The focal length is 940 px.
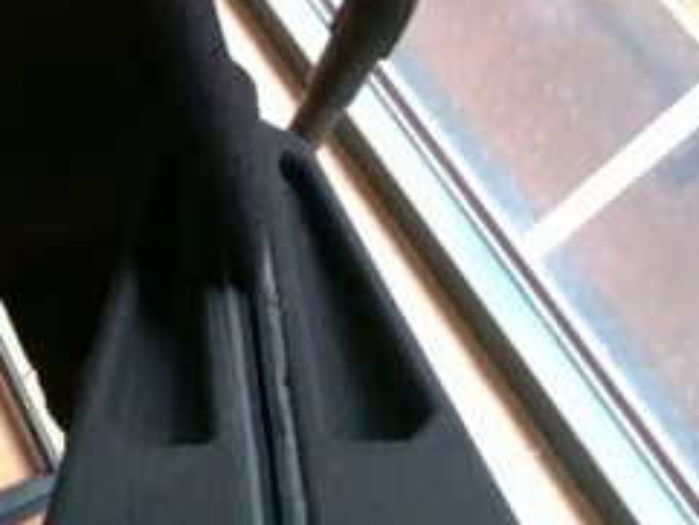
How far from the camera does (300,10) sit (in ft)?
4.525

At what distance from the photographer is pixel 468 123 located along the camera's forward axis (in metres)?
1.378

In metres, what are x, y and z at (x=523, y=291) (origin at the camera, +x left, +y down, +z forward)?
(-0.222, 0.036, 1.332)

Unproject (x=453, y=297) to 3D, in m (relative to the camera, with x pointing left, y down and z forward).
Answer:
(-0.129, 0.044, 1.306)

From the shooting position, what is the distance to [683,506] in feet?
4.221

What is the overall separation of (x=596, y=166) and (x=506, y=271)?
0.179 m

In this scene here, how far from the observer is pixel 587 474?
4.133 ft

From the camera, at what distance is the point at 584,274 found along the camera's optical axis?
1333 mm

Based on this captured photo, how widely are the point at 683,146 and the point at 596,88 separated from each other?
121 mm

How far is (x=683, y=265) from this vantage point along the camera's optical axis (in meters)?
1.263

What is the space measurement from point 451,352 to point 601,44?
1.406ft

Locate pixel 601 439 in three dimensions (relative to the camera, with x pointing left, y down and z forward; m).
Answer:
(-0.304, 0.218, 1.278)

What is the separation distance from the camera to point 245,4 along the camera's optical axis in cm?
138.9

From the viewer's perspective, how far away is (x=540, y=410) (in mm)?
1274

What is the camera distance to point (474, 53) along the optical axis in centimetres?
133.2
